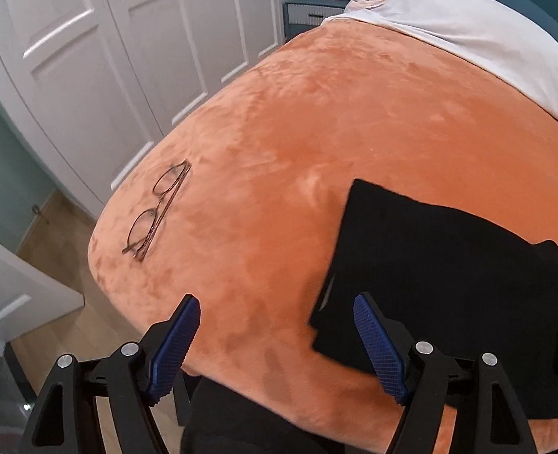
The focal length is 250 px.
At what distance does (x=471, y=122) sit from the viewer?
14.03 inches

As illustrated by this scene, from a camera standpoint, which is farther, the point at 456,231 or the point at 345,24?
the point at 345,24

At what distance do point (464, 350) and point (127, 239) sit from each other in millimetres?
367

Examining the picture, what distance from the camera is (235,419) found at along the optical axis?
158 mm

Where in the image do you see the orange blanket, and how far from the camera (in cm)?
[356,116], 34.5 cm

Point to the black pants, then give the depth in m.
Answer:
(449, 281), 0.196 m

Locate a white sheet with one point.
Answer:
(477, 27)

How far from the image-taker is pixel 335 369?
17.2cm

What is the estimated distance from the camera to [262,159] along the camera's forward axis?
0.960ft

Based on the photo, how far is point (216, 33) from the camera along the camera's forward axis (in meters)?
0.921

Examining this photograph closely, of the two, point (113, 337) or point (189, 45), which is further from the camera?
point (189, 45)

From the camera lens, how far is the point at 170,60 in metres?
0.787

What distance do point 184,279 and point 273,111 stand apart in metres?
0.269

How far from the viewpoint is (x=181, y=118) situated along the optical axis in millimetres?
1013

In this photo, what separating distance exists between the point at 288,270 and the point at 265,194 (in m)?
0.089

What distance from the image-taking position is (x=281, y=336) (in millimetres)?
189

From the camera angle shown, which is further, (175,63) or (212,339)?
(175,63)

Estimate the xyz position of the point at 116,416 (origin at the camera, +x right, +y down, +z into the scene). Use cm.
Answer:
(-4.2, 4.8, 3.9)

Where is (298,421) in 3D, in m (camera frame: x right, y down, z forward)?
(0.016, 0.156, 0.156)

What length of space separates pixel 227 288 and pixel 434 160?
316 mm
